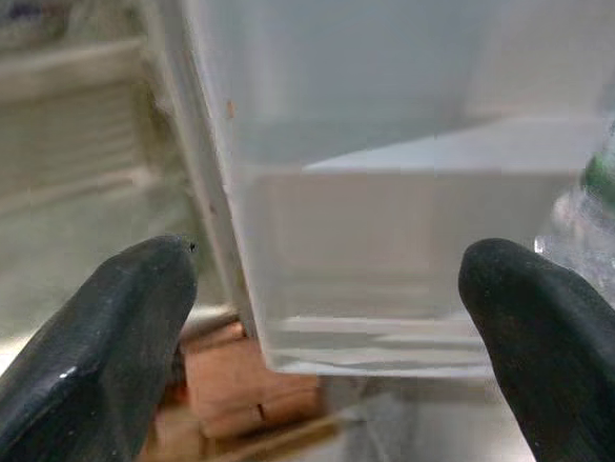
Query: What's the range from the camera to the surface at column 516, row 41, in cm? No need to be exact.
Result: 32
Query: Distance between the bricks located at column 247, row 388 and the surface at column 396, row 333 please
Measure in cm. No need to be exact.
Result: 31
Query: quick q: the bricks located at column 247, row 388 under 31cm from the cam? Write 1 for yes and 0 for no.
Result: 0
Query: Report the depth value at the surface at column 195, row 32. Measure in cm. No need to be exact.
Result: 27
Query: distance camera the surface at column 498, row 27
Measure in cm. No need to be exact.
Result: 31
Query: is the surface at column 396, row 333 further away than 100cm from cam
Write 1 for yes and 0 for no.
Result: 0
